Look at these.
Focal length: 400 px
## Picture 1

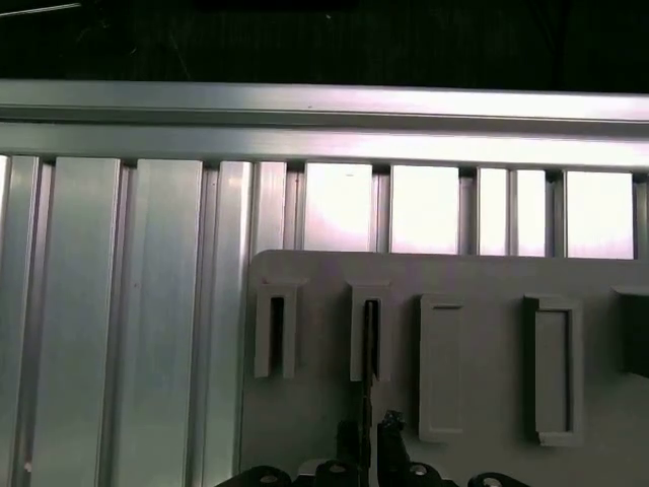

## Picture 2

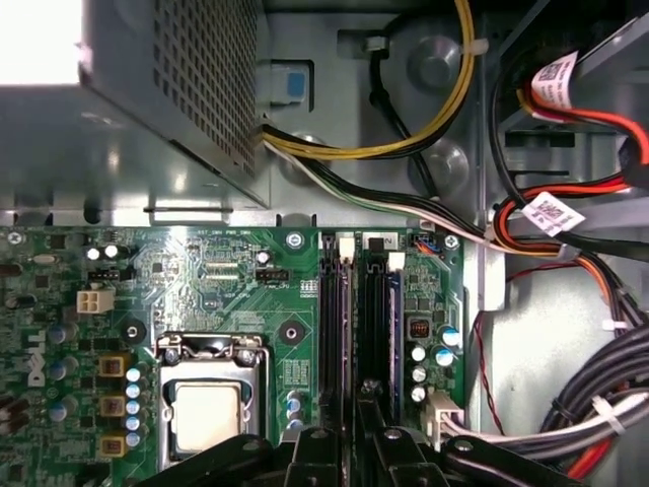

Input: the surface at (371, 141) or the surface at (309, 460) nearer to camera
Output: surface at (309, 460)
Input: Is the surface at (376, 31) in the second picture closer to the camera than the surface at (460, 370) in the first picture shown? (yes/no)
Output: No.
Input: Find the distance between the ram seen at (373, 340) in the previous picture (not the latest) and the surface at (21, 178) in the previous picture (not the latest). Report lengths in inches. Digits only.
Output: 6.8
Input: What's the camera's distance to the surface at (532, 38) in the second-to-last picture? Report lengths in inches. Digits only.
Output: 38.1
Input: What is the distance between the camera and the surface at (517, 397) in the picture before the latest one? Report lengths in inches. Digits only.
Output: 6.7
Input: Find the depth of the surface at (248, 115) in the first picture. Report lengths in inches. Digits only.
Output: 7.2
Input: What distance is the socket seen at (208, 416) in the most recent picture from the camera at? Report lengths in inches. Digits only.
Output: 7.2
